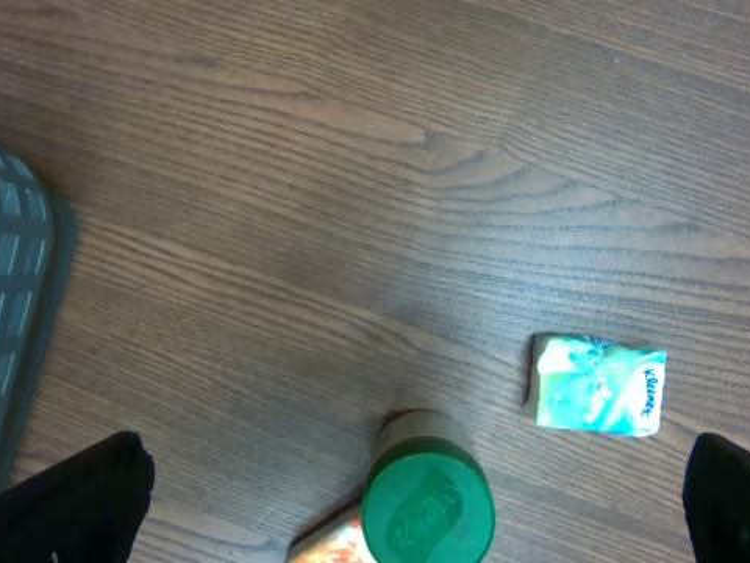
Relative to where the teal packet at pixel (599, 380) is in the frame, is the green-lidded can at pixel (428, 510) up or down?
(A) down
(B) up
A

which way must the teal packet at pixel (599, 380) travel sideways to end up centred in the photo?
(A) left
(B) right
A

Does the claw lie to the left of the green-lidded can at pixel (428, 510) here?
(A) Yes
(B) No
A

